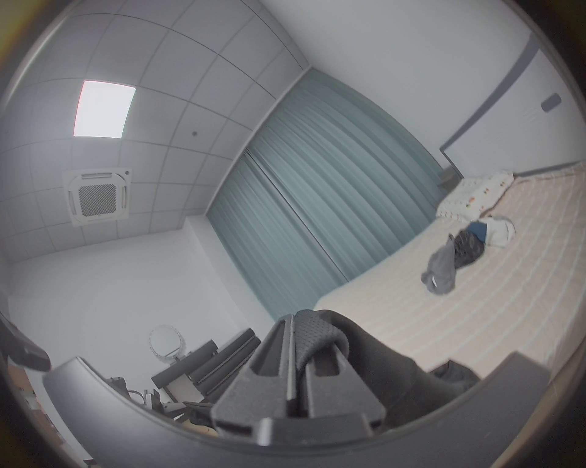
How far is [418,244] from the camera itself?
1.063m

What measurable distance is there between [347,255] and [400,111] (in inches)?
67.67

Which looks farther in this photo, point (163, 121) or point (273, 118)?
point (273, 118)

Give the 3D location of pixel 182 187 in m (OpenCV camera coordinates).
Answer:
(-1.802, -0.762, 2.212)

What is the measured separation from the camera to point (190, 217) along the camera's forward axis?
2.847m

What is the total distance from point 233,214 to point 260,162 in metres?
1.056

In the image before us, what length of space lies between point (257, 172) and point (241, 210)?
69.6 cm

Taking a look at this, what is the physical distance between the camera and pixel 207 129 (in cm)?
170.7

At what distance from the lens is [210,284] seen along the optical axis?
8.752ft

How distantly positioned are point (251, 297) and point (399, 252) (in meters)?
2.427

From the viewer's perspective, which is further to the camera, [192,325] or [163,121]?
[192,325]

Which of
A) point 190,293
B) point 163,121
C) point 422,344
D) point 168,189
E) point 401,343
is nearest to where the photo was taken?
point 422,344

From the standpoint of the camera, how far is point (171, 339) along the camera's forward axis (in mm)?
1685

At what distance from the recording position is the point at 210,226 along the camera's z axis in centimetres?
306.6

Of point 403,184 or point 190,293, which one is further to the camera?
point 190,293

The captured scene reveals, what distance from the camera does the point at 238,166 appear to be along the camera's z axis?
252.6 cm

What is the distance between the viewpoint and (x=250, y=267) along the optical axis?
2724 mm

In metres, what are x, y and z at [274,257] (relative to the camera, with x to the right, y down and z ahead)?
(-0.282, 0.355, 2.411)

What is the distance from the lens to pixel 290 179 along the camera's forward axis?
2.087 metres

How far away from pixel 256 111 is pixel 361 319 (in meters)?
2.729

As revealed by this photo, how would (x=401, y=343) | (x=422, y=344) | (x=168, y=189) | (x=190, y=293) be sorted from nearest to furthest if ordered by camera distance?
1. (x=422, y=344)
2. (x=401, y=343)
3. (x=168, y=189)
4. (x=190, y=293)

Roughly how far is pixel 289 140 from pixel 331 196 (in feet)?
3.322

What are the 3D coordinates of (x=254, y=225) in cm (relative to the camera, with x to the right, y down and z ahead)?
(-61.2, -15.0, 251.5)
